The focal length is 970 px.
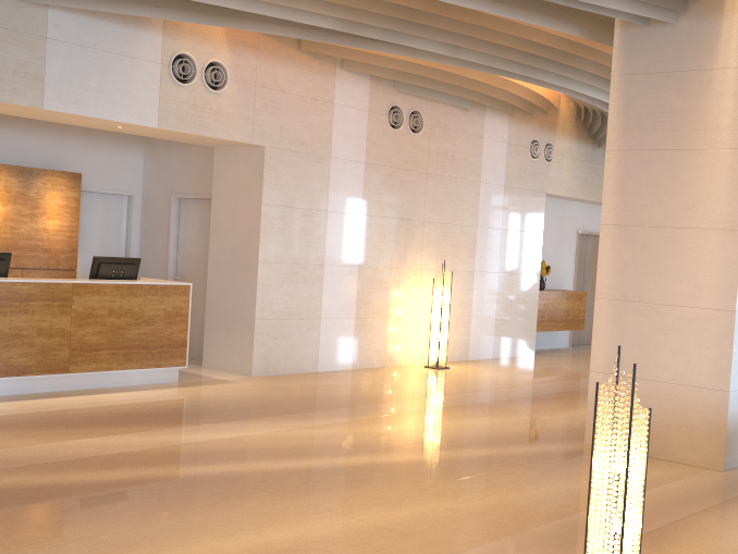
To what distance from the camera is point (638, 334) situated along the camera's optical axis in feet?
25.4

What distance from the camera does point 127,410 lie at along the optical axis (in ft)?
28.2

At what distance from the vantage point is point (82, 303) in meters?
9.52

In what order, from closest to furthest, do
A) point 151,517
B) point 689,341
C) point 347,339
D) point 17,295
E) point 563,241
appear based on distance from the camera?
1. point 151,517
2. point 689,341
3. point 17,295
4. point 347,339
5. point 563,241

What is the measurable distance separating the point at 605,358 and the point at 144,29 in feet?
18.1

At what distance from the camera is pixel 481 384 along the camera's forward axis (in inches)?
451

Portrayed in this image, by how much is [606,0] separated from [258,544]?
15.6 ft

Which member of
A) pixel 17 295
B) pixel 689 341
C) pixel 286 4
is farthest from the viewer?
pixel 17 295

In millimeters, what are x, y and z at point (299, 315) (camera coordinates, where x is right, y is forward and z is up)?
(-806, 11549, -452)

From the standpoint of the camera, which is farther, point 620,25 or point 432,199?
point 432,199

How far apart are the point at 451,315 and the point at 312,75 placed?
4056mm

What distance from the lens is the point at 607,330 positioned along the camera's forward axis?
7935 millimetres

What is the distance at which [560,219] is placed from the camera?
16487 mm

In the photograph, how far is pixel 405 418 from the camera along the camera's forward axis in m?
8.90

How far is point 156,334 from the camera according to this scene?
10.1 meters

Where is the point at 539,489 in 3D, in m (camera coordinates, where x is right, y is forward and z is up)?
(1.15, 6.42, -1.43)

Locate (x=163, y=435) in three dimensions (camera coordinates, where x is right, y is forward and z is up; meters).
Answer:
(-1.57, 7.61, -1.22)

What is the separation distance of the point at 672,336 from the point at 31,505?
4790mm

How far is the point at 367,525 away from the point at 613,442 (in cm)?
192

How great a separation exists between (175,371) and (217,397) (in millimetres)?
1042

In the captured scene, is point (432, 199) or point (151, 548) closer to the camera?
point (151, 548)

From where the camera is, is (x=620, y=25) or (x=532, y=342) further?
(x=532, y=342)

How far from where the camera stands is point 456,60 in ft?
33.1
